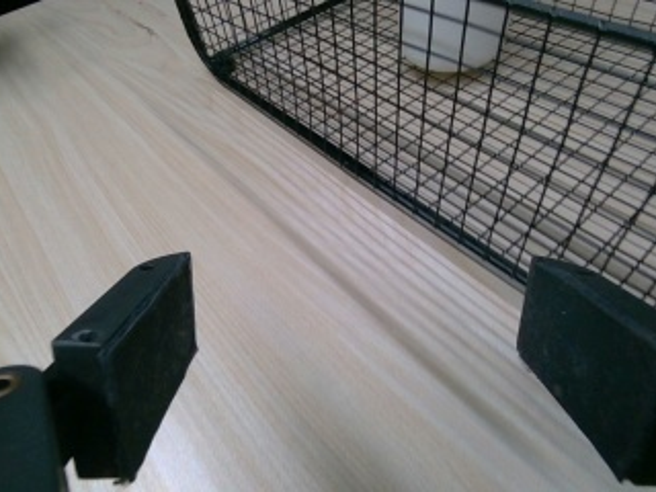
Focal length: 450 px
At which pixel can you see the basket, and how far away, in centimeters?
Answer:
495,154, 23.1 centimetres
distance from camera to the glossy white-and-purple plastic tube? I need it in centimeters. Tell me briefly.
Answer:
No glossy white-and-purple plastic tube in view, so I can't say.
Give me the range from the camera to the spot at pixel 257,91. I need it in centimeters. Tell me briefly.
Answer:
Approximately 29.8 centimetres.
